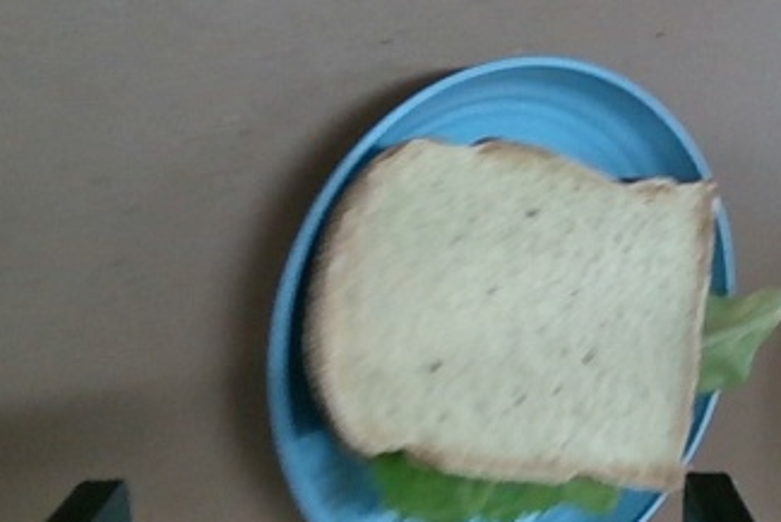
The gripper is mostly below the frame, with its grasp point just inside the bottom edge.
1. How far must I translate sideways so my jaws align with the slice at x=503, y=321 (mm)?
21 right
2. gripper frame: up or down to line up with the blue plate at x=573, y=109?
up
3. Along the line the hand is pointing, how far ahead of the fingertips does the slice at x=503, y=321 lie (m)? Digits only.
0.162
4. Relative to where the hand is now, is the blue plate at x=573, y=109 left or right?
right
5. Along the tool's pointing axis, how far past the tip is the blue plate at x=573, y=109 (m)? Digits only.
0.200
